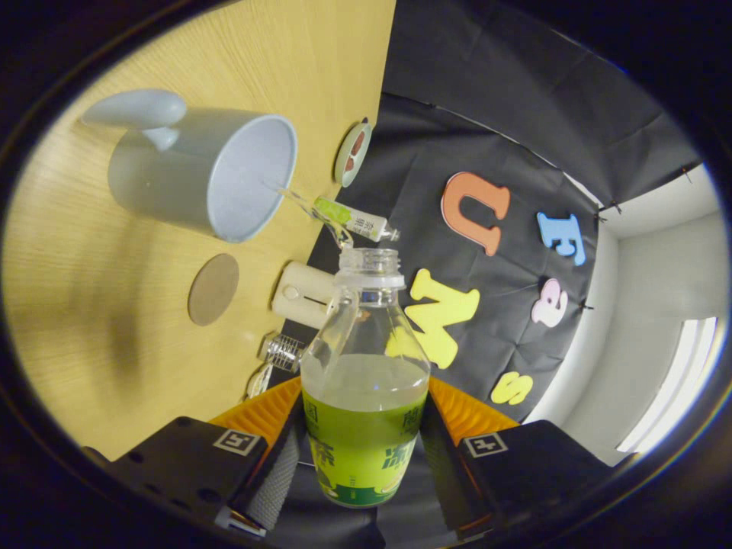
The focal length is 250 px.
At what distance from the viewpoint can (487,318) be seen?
851mm

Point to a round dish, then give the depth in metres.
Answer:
(351, 154), 0.542 metres

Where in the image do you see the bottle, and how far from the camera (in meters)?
(365,381), 0.088 meters

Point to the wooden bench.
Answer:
[102, 304]

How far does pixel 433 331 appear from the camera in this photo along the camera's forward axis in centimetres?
83.3

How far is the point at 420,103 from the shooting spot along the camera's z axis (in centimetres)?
74.2

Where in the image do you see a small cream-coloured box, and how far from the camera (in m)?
(303, 294), 0.487 m

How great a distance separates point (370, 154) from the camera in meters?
0.755

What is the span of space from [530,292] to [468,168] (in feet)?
2.081

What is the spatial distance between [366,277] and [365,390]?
0.053 metres

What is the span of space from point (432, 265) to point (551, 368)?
0.902m

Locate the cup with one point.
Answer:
(201,171)

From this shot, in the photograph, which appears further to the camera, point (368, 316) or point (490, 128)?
point (490, 128)

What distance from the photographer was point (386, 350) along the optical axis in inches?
3.77

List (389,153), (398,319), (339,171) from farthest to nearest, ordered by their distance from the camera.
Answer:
1. (389,153)
2. (339,171)
3. (398,319)

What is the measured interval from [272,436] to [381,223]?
0.529 metres

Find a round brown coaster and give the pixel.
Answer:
(213, 289)

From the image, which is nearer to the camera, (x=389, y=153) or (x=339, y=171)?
(x=339, y=171)

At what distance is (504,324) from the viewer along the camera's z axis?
33.82 inches

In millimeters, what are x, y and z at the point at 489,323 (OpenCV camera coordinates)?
(481, 217, 852)

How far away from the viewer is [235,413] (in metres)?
0.080

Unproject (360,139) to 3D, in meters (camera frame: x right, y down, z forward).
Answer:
(-0.016, -0.396, 0.540)

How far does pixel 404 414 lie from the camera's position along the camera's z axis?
86 mm
